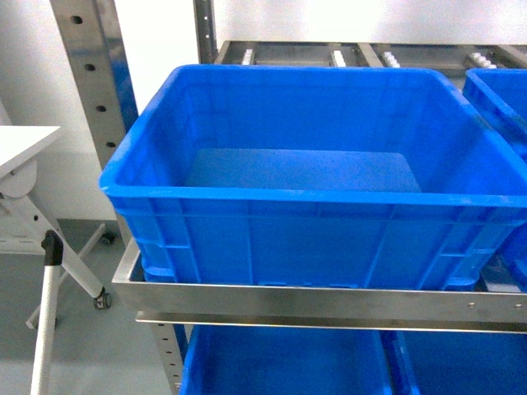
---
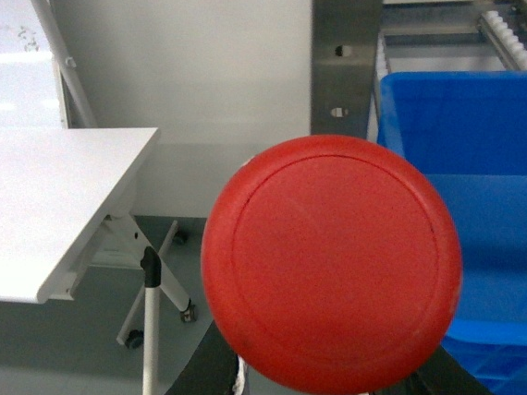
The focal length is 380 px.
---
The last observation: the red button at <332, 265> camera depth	0.061 metres
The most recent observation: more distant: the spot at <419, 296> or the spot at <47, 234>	The spot at <47, 234>
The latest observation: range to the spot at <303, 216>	0.062 metres
